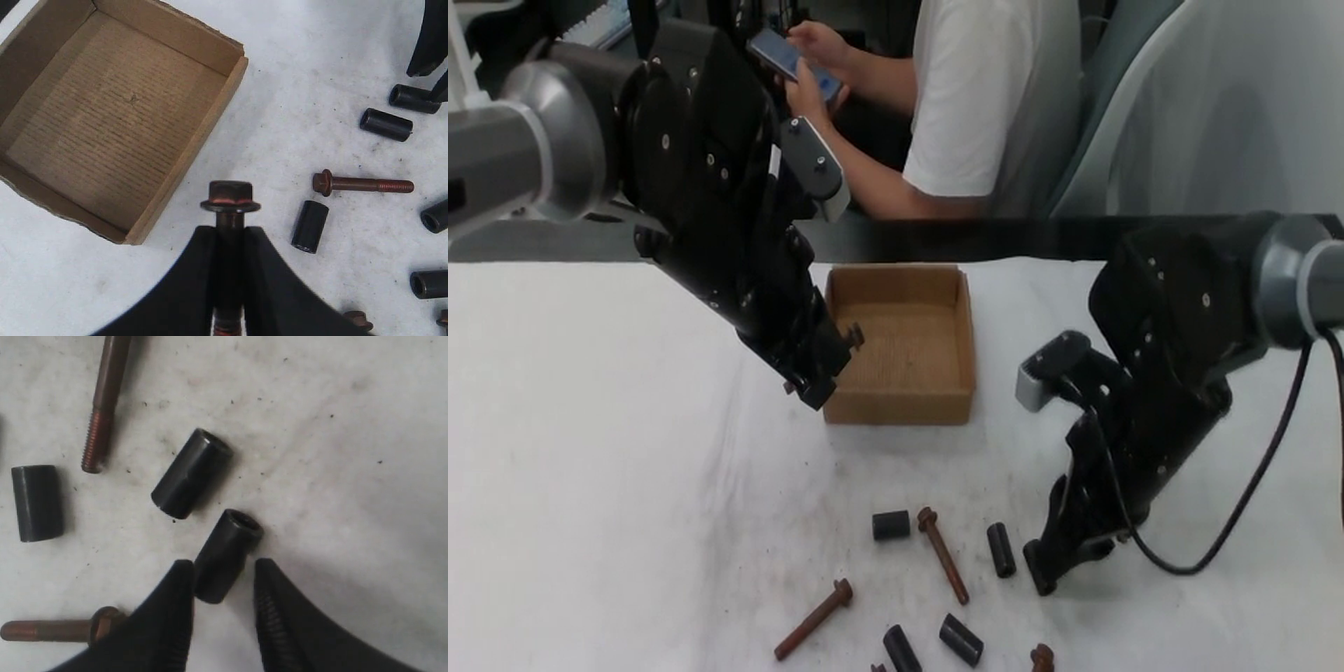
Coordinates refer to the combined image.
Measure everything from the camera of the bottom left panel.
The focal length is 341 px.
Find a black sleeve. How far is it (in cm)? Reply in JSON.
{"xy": [227, 555], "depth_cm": 12.3}
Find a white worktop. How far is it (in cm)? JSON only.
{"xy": [350, 441], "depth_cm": 12.4}
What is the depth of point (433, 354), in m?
0.12
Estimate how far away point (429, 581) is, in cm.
12.0
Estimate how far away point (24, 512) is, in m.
0.15
